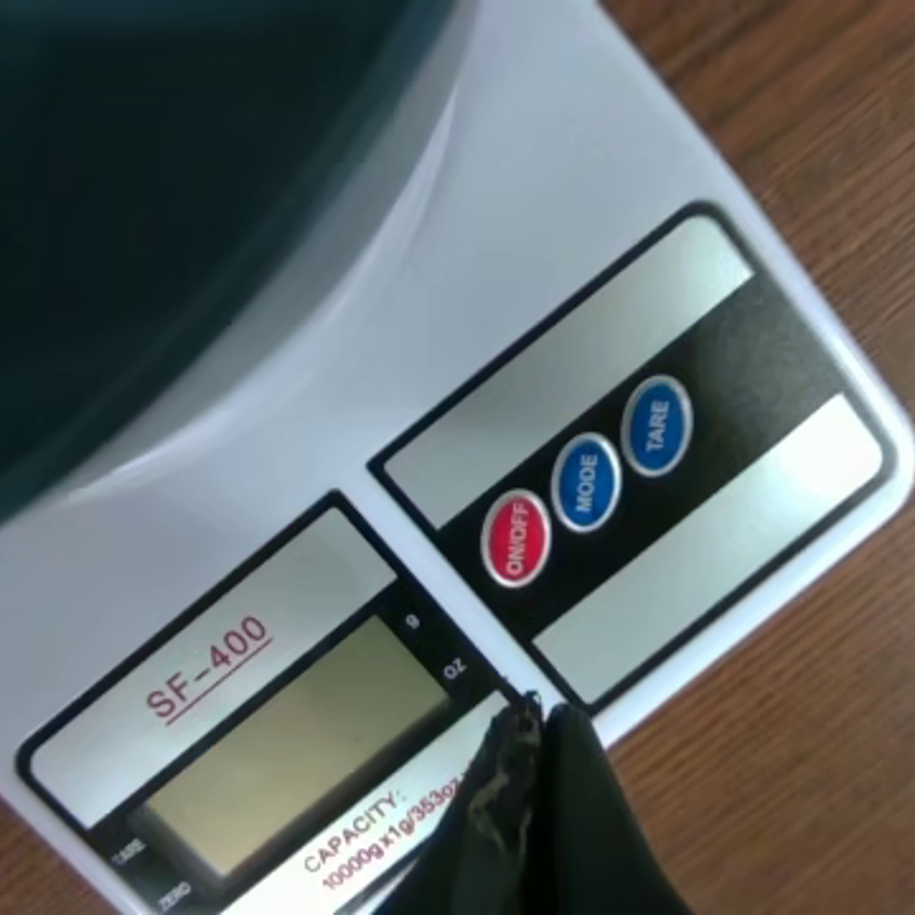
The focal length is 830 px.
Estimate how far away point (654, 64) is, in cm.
15.1
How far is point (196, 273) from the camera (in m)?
0.11
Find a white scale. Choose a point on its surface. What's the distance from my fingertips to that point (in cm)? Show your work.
Where the fingertips would meet: pixel (549, 750), depth ≈ 9.5 cm
White scale: pixel (486, 486), depth ≈ 13.2 cm
Ahead = object depth - fingertip depth = 13.2 - 9.5 = 3.7 cm
Right of the fingertips ≈ -1.0 cm
Down from the fingertips ≈ -2.9 cm
Distance = √(ahead² + right² + down²) = √(3.7² + (-1.0)² + (-2.9)²) = 4.8 cm
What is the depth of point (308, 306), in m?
0.12
